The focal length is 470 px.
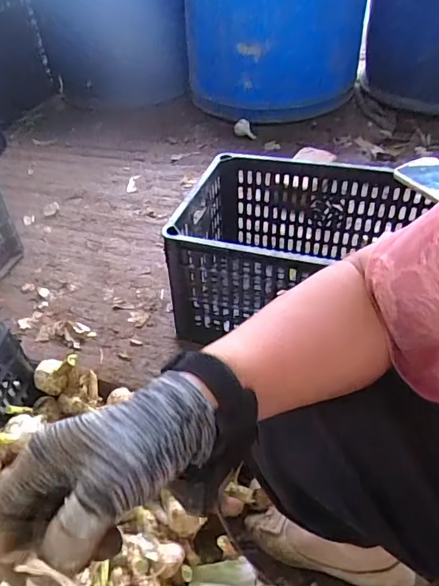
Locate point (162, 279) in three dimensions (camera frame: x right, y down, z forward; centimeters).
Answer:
(-12.1, -2.8, 99.1)

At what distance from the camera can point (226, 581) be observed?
0.63 metres

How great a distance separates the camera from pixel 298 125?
4.579 feet

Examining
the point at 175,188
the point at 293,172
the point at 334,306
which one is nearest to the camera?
the point at 334,306

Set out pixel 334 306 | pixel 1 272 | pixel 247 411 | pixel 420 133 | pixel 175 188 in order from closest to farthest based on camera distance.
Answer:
pixel 247 411, pixel 334 306, pixel 1 272, pixel 175 188, pixel 420 133

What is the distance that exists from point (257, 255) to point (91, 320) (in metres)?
0.39

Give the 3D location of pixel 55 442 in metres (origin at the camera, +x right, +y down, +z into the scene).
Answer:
(-0.085, 0.078, 0.239)

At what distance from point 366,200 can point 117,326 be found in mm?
514

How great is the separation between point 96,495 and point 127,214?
1.00 m

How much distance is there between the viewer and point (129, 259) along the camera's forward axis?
1.04 meters

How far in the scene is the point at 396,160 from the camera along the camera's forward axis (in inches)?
50.80

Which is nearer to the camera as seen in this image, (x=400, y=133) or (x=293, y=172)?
(x=293, y=172)

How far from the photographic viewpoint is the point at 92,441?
0.779 feet

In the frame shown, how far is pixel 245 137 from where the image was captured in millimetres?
1377

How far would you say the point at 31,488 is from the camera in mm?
237

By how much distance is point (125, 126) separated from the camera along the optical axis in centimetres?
141.9

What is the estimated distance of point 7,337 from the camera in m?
0.71

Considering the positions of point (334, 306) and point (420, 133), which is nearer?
point (334, 306)

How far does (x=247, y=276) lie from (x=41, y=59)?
132.1 centimetres

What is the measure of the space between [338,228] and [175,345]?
1.255ft

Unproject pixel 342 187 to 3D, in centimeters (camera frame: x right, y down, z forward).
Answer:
(21.7, -18.6, 86.5)

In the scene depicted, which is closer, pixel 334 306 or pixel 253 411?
pixel 253 411

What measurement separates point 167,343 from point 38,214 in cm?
59.7
